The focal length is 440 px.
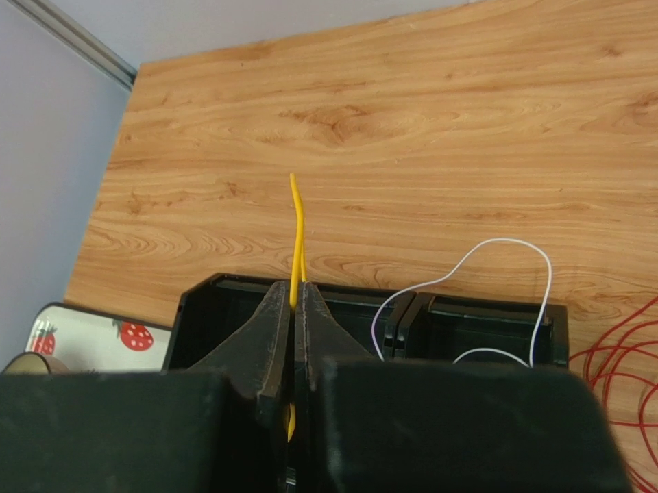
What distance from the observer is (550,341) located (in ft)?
1.146

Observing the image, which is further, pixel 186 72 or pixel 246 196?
pixel 186 72

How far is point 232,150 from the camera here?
614 mm

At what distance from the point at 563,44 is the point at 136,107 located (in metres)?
0.638

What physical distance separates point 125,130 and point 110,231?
188mm

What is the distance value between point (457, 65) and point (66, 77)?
2.045 feet

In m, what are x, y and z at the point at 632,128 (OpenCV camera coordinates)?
(0.271, -0.106, 0.417)

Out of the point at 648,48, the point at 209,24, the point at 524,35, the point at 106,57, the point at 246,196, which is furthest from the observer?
the point at 106,57

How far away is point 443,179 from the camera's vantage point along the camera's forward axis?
0.475 m

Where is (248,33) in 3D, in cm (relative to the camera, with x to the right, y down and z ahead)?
(-12.1, -31.8, 64.6)

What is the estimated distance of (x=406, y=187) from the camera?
491mm

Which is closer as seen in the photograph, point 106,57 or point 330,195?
point 330,195

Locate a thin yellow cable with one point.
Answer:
(299,226)

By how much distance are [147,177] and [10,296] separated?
288 millimetres

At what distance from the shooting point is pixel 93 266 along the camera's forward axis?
66.8cm

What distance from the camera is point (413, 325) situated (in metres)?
0.374

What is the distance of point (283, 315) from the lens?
111 mm

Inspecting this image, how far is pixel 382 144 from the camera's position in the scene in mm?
519
